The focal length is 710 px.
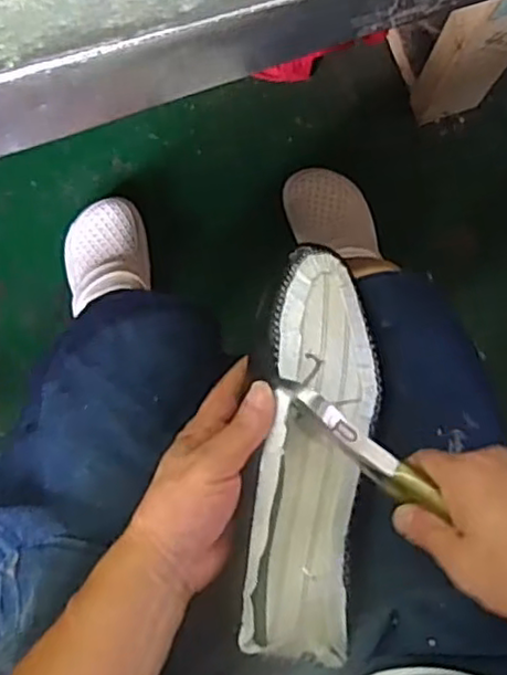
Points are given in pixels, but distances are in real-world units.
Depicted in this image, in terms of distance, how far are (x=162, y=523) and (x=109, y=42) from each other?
26.4 centimetres

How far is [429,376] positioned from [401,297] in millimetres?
60

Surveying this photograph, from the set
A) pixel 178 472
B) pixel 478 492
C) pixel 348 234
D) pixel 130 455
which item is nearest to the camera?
pixel 478 492

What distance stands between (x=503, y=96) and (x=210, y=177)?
45.7 cm

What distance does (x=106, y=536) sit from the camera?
46.6 centimetres

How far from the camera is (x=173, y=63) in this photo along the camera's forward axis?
0.360 m

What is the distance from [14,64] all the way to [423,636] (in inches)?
15.33

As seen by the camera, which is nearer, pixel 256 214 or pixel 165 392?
pixel 165 392

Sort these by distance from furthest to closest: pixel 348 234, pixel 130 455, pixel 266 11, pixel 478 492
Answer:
1. pixel 348 234
2. pixel 130 455
3. pixel 478 492
4. pixel 266 11

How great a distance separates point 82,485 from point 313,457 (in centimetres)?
14.9

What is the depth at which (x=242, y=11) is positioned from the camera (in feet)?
1.132

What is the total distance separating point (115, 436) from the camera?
494 mm

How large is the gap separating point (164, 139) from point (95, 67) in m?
0.724

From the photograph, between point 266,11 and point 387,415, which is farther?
point 387,415

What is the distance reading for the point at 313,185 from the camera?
0.974 m

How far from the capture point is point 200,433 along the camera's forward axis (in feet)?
1.567

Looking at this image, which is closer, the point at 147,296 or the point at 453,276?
the point at 147,296

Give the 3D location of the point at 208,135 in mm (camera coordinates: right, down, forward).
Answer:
(-68, -304, 1045)

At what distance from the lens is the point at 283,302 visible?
18.99 inches

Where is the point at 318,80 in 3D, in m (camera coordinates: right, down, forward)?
(0.101, -0.401, 1.062)

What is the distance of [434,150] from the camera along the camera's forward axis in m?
1.052

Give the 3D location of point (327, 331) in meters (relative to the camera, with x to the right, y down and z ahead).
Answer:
(0.051, -0.005, 0.487)

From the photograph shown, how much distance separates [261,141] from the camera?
1.056m
